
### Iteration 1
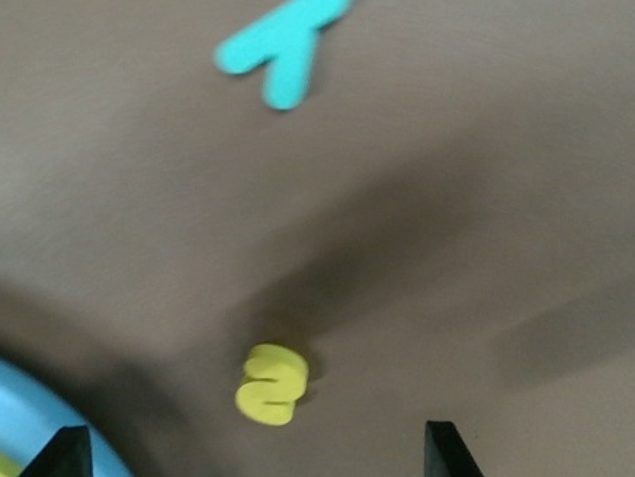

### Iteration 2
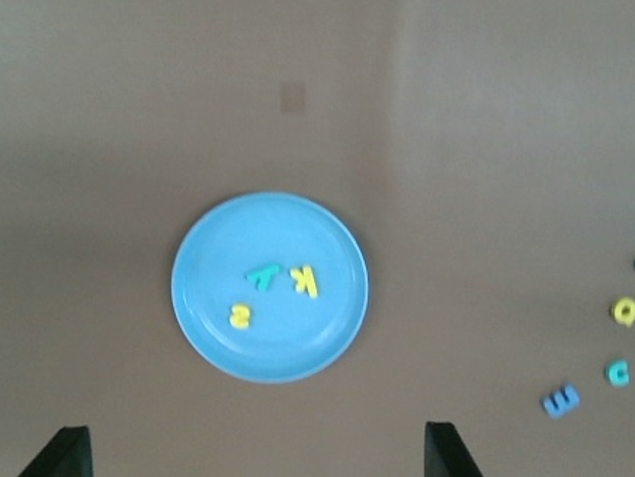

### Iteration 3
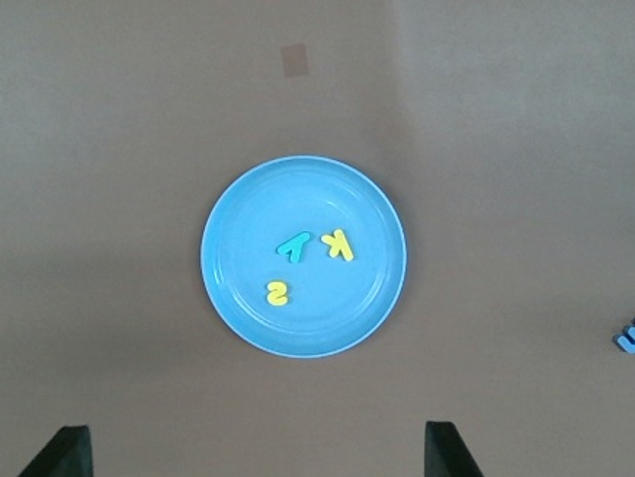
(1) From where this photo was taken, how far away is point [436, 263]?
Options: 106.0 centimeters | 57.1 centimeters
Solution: 57.1 centimeters
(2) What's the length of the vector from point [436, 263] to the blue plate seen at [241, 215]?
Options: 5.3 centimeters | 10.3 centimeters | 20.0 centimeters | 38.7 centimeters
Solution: 20.0 centimeters
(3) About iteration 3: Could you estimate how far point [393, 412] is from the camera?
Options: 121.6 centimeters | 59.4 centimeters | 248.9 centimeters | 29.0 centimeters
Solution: 59.4 centimeters
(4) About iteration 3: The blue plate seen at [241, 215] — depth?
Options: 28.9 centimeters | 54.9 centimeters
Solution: 54.9 centimeters
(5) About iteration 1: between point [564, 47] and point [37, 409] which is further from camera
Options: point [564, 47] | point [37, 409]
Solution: point [37, 409]
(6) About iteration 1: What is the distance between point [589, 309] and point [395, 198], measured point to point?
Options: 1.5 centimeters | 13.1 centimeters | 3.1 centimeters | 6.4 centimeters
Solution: 6.4 centimeters
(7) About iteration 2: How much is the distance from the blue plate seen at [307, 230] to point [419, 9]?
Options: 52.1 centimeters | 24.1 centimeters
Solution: 24.1 centimeters
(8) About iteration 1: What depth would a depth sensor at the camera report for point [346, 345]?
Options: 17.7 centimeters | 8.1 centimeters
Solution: 17.7 centimeters
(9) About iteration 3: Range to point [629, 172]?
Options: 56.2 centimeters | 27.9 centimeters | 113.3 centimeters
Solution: 56.2 centimeters
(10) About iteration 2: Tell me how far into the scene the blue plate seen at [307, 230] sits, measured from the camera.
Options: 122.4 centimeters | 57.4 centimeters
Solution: 57.4 centimeters
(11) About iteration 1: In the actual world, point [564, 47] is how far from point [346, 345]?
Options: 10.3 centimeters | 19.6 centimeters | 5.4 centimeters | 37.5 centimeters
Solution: 10.3 centimeters
